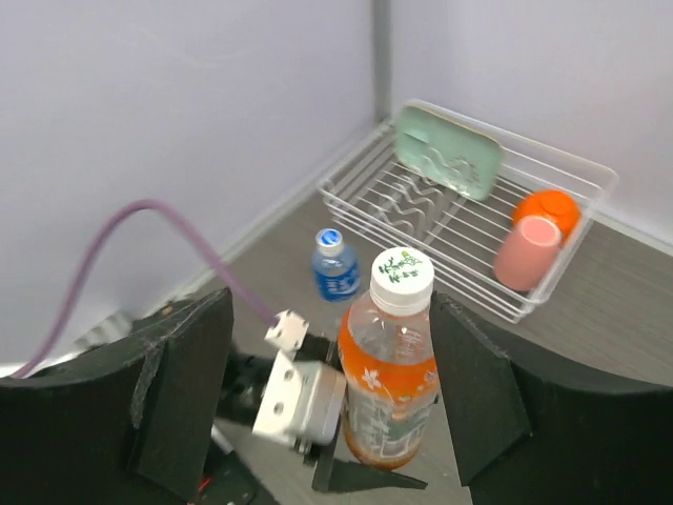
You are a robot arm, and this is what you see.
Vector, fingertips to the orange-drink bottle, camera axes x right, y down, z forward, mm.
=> (30, 42, 68)
